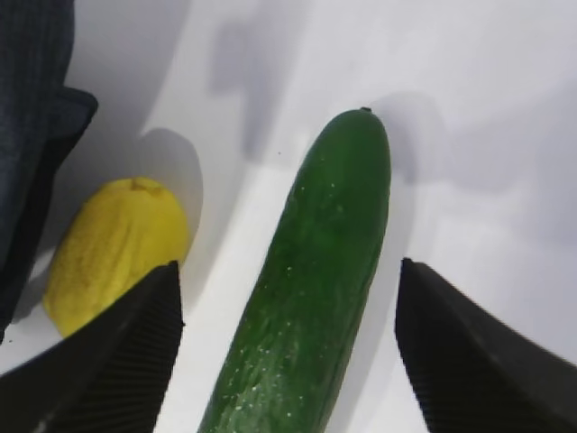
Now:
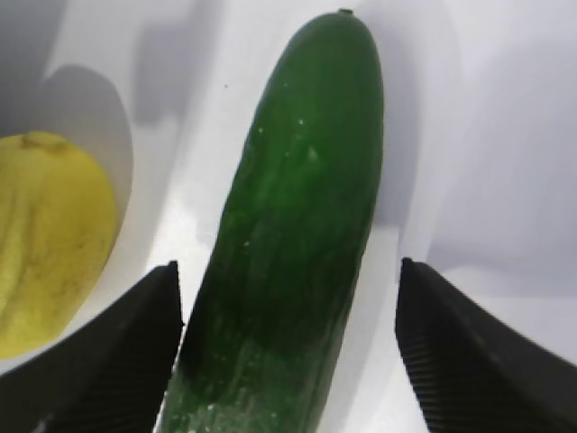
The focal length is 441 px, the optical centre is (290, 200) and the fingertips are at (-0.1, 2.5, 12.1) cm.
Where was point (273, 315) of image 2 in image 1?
[306, 318]
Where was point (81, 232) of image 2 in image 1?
[165, 254]
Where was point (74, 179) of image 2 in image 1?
[166, 214]
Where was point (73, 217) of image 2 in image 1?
[163, 243]
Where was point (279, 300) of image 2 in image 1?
[311, 308]
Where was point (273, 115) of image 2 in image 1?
[312, 178]
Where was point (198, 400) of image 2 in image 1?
[245, 383]
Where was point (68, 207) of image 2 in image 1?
[161, 235]
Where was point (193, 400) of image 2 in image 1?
[241, 383]
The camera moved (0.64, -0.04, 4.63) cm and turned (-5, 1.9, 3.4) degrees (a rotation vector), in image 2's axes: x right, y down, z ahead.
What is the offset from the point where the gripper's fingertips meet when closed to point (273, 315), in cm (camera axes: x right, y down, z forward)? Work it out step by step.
Same point in image 1: (306, 318)
Lens distortion: small
Corrected for the turn = (306, 318) rotated by (5, -1.9, -3.4) degrees = (297, 277)
Parallax in y = 277 - 315 = -38 px
Pixels from centre = 277 - 200 = 77 px
Depth = (focal length * move down - pixels from centre * move ahead) / parallax = (441 * (-0.04) - 77 * 4.63) / (-38) = (-17.64 - 356.51) / (-38) = -374.15 / (-38) = 9.8 cm
Right of the camera = (x - centre x) * depth / focal length = (273 - 290) * 9.8 / 441 = -0.4 cm
Down from the camera = (y - centre y) * depth / focal length = (315 - 200) * 9.8 / 441 = 2.6 cm
From the fingertips = (right, down, depth) - fingertips = (-0.4, 2.6, 9.8) - (-0.1, 2.5, 12.1) = (-0.3, 0.1, -2.3) cm
Between the fingers? yes
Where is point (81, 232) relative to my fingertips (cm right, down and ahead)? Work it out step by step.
Same point in image 1: (165, 254)
Lens distortion: small
Corrected for the turn = (165, 254) rotated by (5, -1.9, -3.4) degrees = (152, 223)
Parallax in x = 152 - 81 = 71 px
Pixels from centre = 152 - 290 = -138 px
Depth = (focal length * move right - pixels from centre * move ahead) / parallax = (441 * 0.64 - (-138) * 4.63) / 71 = (282.24 - (-638.94)) / 71 = 921.18 / 71 = 13.0 cm
Right of the camera = (x - centre x) * depth / focal length = (81 - 290) * 13.0 / 441 = -6.2 cm
Down from the camera = (y - centre y) * depth / focal length = (232 - 200) * 13.0 / 441 = 0.9 cm
From the fingertips = (right, down, depth) - fingertips = (-6.2, 0.9, 13.0) - (-0.1, 2.5, 12.1) = (-6.1, -1.6, 0.9) cm
Between the fingers? no
